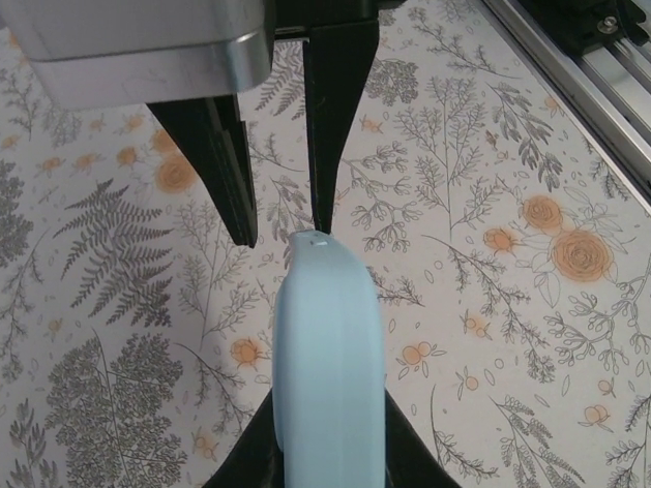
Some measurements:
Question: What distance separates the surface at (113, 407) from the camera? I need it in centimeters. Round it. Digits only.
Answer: 32

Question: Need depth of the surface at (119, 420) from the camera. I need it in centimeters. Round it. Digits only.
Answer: 32

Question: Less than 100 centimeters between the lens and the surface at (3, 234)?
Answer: Yes.

